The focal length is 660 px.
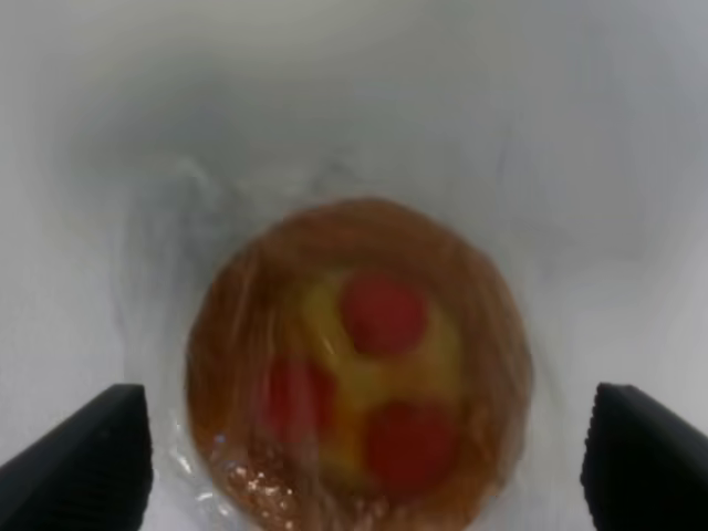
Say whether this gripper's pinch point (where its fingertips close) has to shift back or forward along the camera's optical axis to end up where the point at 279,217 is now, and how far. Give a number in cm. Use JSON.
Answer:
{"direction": "forward", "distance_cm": 4.7}

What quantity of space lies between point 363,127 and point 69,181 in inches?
2.88

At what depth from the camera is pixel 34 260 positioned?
164mm

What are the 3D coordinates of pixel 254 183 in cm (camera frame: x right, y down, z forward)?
(-2.4, -2.2, 16.6)

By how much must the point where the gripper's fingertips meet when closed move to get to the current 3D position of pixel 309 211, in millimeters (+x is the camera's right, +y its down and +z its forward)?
(-15, -45, 42)

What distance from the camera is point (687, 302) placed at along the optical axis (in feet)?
0.569

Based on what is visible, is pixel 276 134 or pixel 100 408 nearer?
pixel 100 408

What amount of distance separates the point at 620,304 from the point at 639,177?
1.29 inches

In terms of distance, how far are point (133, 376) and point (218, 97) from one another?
0.072 metres

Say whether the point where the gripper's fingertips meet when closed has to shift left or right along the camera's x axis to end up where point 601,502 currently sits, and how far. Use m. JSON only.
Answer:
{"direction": "right", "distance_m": 0.038}

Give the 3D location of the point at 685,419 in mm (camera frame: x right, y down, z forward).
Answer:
(87, 39, 175)

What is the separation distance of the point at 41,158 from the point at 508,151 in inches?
4.53

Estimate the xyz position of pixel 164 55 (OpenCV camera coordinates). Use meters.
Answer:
(-0.046, -0.052, 0.164)

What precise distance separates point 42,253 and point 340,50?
0.088m

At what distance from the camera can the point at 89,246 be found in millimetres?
165

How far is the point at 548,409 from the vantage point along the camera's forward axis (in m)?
0.172

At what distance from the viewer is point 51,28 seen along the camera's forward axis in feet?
0.530

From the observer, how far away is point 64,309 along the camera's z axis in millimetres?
165

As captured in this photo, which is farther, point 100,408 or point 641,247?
point 641,247

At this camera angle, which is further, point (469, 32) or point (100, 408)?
point (469, 32)

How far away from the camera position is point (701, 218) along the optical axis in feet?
0.566

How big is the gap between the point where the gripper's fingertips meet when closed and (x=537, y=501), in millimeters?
74

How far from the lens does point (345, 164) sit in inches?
6.56

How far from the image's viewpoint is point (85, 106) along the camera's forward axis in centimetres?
16.3

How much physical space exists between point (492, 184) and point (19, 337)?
4.86 inches
